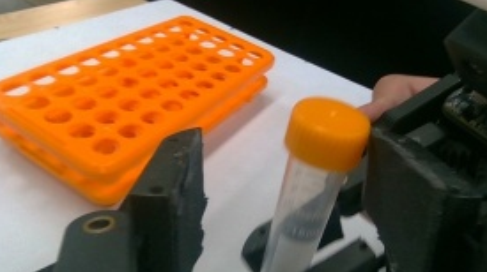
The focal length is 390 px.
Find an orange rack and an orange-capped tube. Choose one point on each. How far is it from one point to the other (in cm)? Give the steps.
Orange rack: pixel (85, 112), depth: about 27.1 cm
Orange-capped tube: pixel (328, 131), depth: about 9.4 cm
Offset across the image: about 13.5 cm
Depth offset = 27.1 - 9.4 = 17.7 cm
Total distance = sqrt(offset across the image^2 + depth offset^2) = sqrt(13.5^2 + 17.7^2) = 22.3 cm
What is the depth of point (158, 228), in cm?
7.7
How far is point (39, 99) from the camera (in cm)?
27.4
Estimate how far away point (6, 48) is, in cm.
40.1
